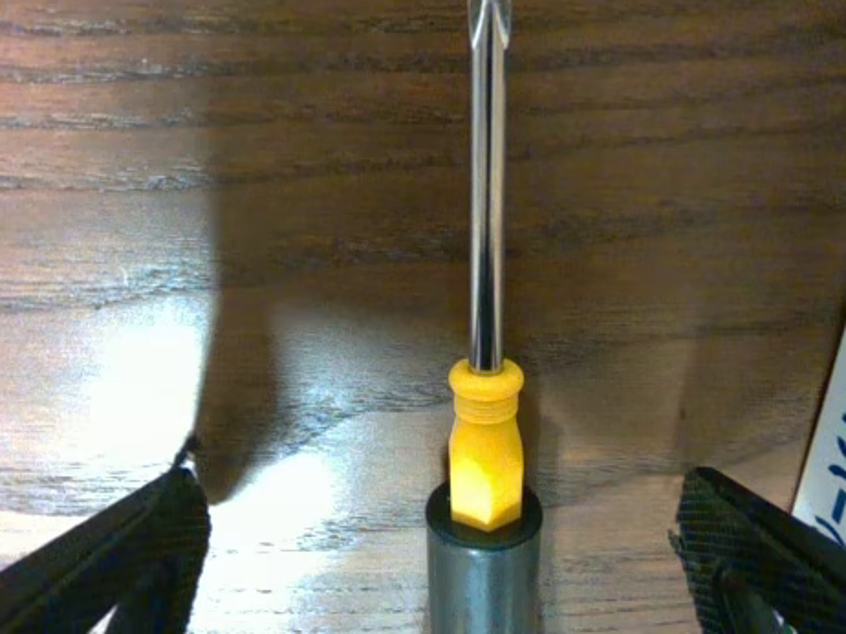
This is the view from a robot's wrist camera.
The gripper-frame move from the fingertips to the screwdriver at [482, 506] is 0.3in right, 0.3in up and 0.2in back.
